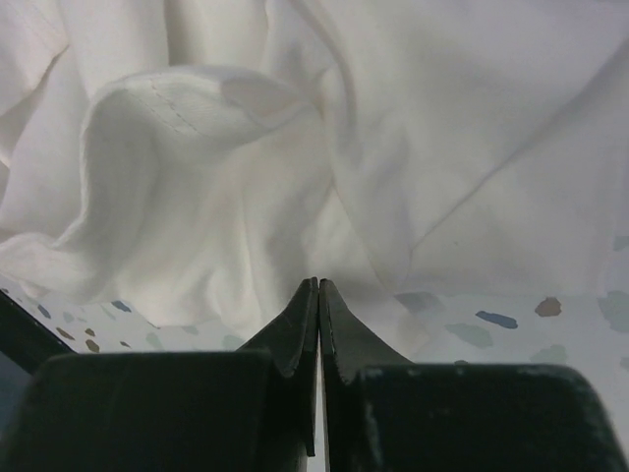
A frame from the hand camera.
camera range to the bunched cloth at (197,177) = 0.135 m
the spot at (363,191) z-depth = 0.142 m
Euclidean distance the spot at (373,119) to the bunched cloth at (197,177) = 0.064 m
the spot at (373,119) z distance from camera = 0.130 m
